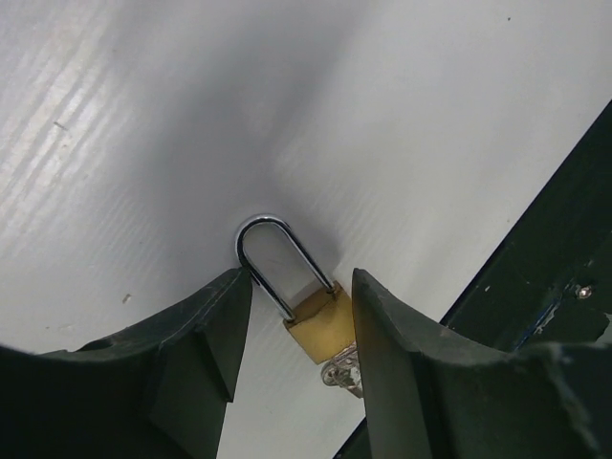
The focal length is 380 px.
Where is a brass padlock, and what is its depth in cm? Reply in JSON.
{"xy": [319, 322], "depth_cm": 15.7}
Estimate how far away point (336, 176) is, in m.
0.148
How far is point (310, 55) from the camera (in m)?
0.128
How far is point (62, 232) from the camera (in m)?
0.122
